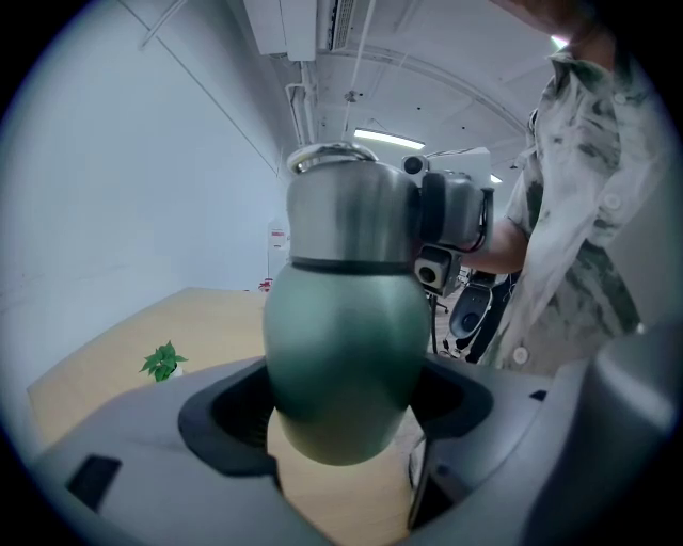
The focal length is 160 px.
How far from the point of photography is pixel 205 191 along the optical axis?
103.6 centimetres

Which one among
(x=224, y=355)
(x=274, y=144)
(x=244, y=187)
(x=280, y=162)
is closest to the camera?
(x=224, y=355)

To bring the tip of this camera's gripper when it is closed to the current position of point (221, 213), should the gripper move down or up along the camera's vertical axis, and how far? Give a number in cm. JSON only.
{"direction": "up", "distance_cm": 64.9}

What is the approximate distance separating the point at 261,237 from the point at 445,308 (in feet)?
12.279

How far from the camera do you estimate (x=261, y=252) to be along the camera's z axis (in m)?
2.460

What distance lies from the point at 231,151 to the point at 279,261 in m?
1.917

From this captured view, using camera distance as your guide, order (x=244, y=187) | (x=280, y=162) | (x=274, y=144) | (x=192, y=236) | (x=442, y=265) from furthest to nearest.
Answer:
(x=280, y=162), (x=274, y=144), (x=244, y=187), (x=192, y=236), (x=442, y=265)

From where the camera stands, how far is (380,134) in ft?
7.710

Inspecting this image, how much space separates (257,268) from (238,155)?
1.563 m

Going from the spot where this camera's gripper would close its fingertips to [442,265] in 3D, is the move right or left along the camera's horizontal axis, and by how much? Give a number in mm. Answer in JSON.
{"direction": "right", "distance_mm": 81}

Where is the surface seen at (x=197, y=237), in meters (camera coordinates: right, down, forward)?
(-1.147, -0.297, 1.029)

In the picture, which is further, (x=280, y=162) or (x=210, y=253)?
(x=280, y=162)

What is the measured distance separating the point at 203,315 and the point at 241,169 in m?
1.823

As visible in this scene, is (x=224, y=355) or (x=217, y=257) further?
(x=217, y=257)

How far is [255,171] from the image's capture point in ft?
6.261

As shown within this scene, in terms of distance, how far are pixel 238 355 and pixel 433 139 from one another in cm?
553.7

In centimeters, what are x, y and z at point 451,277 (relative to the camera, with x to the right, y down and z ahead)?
(10.6, 0.4, 13.6)

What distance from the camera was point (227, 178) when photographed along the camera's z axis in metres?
1.324

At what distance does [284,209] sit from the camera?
11.827 ft

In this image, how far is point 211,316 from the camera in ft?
2.015

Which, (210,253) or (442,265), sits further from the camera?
(210,253)

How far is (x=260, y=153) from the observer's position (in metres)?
1.961

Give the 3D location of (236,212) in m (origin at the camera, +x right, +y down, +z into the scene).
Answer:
(-1.194, -0.704, 1.592)

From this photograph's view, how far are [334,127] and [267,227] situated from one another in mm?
3570

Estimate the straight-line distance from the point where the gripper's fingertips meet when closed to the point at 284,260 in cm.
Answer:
297.7

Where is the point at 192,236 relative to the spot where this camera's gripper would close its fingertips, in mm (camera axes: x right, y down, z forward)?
(-1146, -345, 854)

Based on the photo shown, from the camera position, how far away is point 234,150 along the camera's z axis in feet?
4.311
